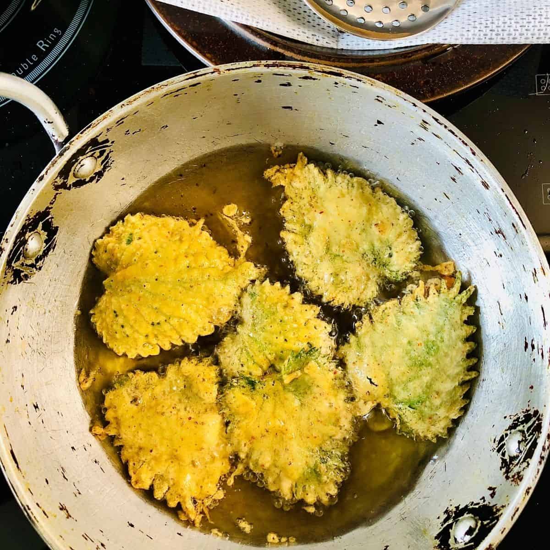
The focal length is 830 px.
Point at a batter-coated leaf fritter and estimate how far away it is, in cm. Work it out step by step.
Pixel: (164, 283)
Edge pixels: (91, 311), (250, 261)
Size in pixels = sqrt((250 - 91)^2 + (311 - 261)^2) = 167 px
Physical size: about 8.5 cm
Depth = focal length * physical size / size in pixels = 830 * 8.5 / 167 = 42.2 cm
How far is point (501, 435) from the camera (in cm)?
40.6
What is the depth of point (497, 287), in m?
0.419
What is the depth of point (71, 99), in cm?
42.5
